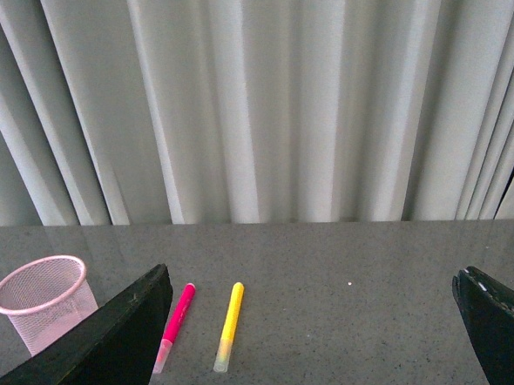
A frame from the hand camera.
lateral move to align with the pink pen at (171, 333) (cm):
left: 14.3
Tool tip up/down in camera frame to the pink pen at (171, 333):
down
the pink pen at (171, 333) camera depth (cm):
42.9
